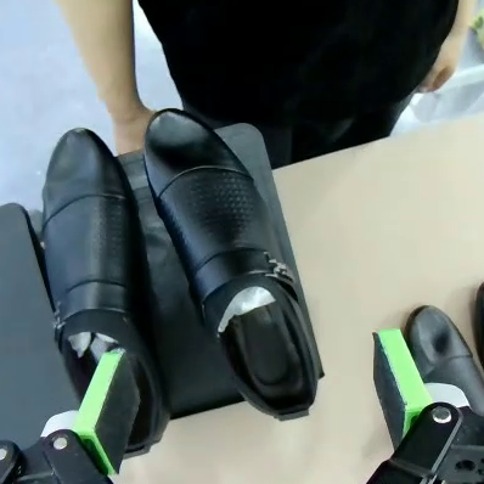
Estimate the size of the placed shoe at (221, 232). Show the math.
True size ≈ 26.8 cm
Edges: (172, 110), (295, 415)
Size in the image = √((295 - 172)² + (415 - 110)²) = 329 px
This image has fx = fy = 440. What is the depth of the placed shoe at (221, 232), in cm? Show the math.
Depth = focal length · true size / size in the image = 440 · 26.8 / 329 = 35.8 cm
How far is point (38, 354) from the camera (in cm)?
37.9
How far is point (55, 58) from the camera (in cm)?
157.6
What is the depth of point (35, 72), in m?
1.565
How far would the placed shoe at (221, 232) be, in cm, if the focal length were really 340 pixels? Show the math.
Depth = focal length · true size / size in the image = 340 · 26.8 / 329 = 27.7 cm
